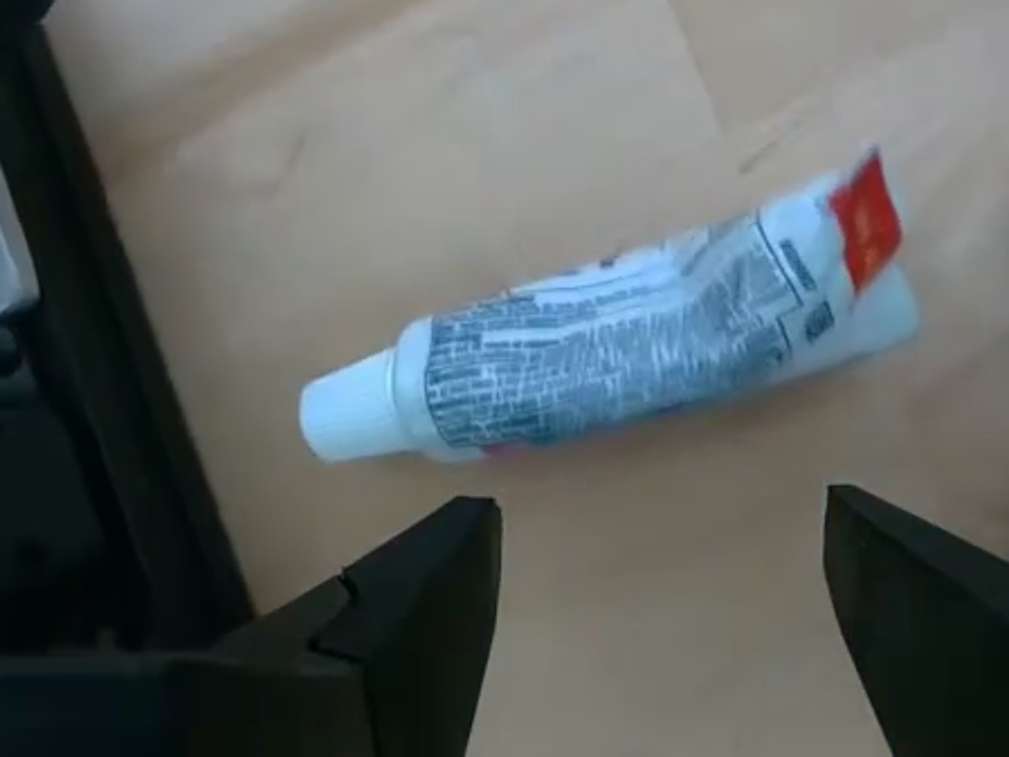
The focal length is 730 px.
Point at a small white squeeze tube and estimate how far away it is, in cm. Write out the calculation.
Position in the image: (610, 329)
Opposite edges: (581, 268), (637, 418)
Size in the image = √((637 - 581)² + (418 - 268)²) = 160 px
Real size ≈ 2.7 cm
Distance = focal length · real size / size in the image = 730 · 2.7 / 160 = 12.3 cm
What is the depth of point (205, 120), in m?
0.159
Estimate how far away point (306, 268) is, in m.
0.154
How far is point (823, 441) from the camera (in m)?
0.126
